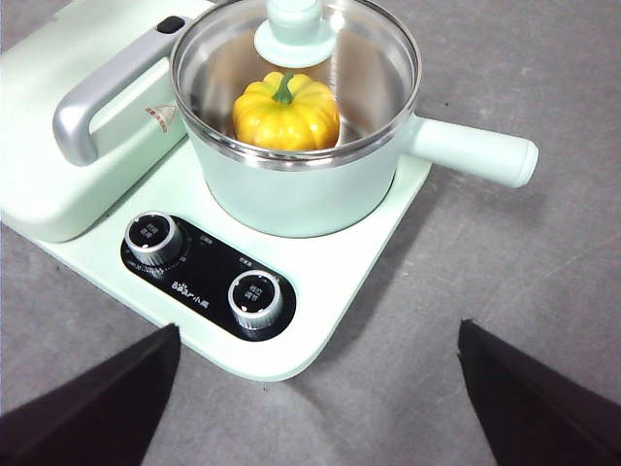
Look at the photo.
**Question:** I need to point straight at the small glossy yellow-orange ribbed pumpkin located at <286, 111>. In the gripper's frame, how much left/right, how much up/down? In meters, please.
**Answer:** left by 0.023, up by 0.039

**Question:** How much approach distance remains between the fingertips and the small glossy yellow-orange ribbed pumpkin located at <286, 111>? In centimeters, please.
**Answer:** 21.9

